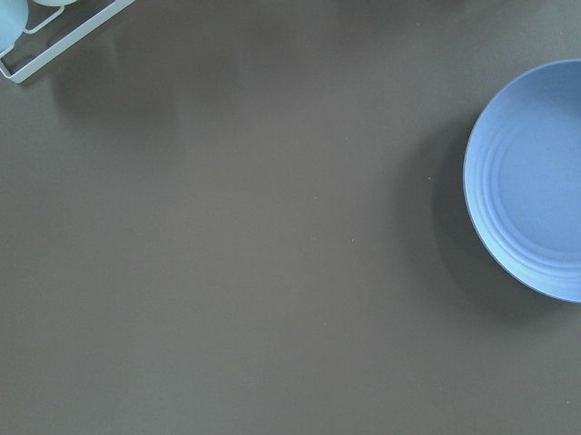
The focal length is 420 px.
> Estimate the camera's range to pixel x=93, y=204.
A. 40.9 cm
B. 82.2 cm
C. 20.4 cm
A
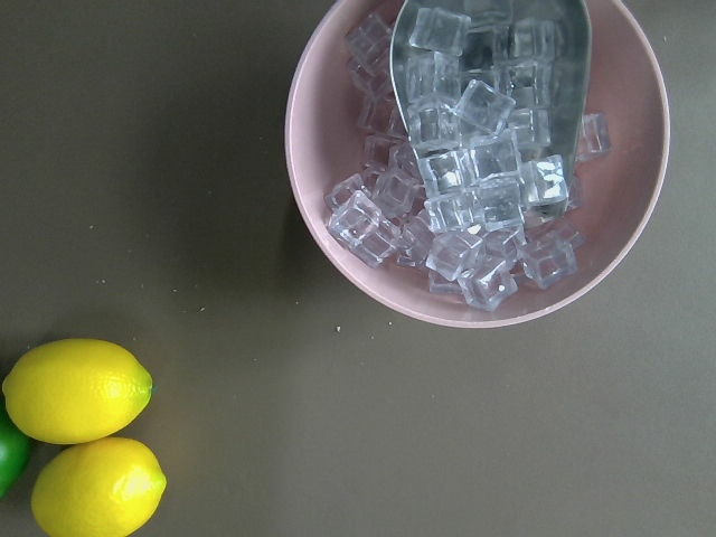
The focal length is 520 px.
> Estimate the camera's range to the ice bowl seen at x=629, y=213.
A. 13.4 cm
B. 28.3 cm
B
